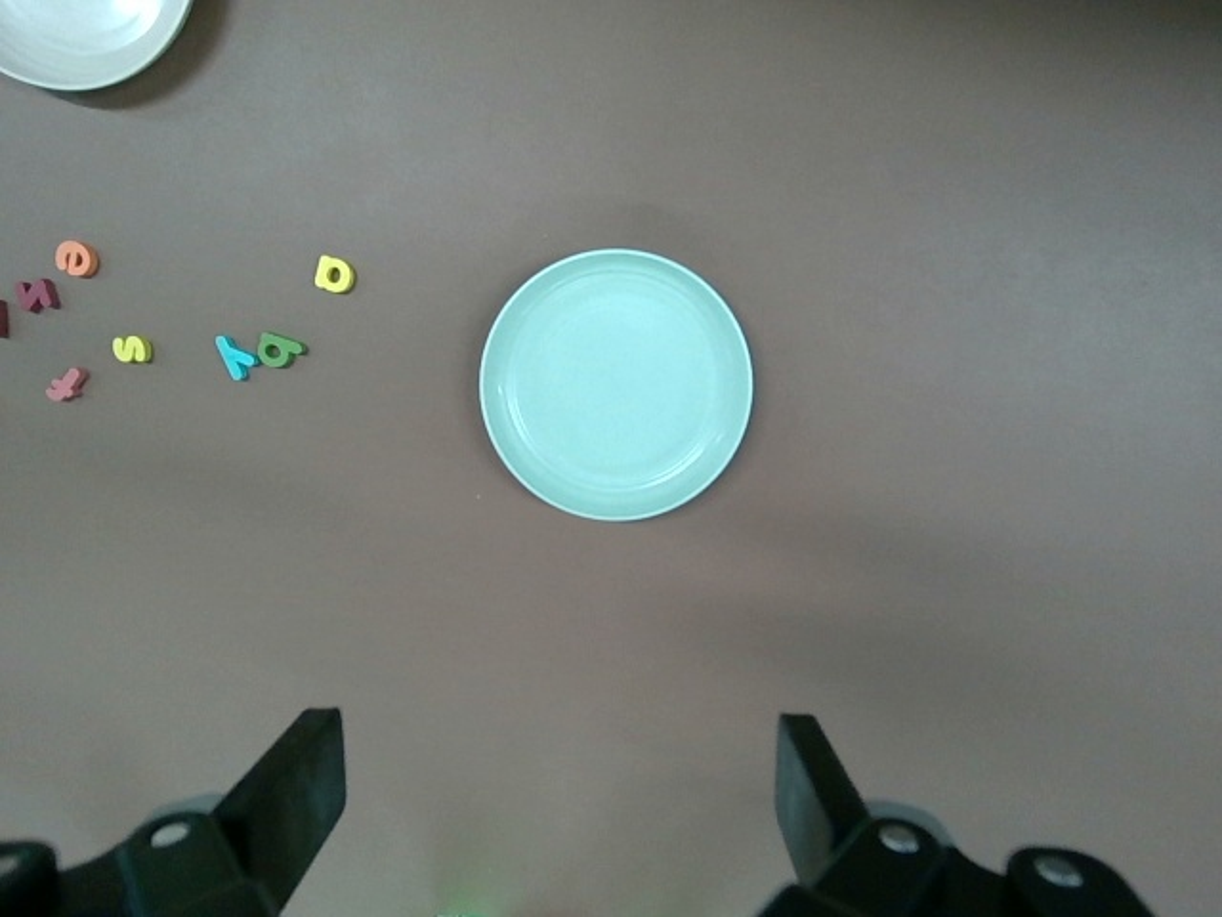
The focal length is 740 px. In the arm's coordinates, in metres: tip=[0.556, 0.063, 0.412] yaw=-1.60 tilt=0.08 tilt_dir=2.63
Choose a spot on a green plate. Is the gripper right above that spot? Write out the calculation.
Green plate: at (615, 383)
Where the gripper would land: (616, 438)
Error right in the picture ≈ 0.000 m
Error up in the picture ≈ 0.043 m
Picture right, in the arm's axes = (cos(yaw), sin(yaw)) = (cos(-1.60), sin(-1.60)) = (-0.029, -1.000)
Picture up, in the arm's axes = (-sin(yaw), cos(yaw)) = (1.000, -0.029)
Move = error right × picture right + error up × picture up = 0.000 × (-0.029, -1.000) + 0.043 × (1.000, -0.029) = (0.043, -0.001) m
New position = tip + move = (0.556, 0.063) + (0.043, -0.001) = (0.599, 0.062) m
Length of the move = √(0.043² + (-0.001)²) = 0.043 m
Lined up (within 0.02 m)? 0.043 ≥ 0.02, so no
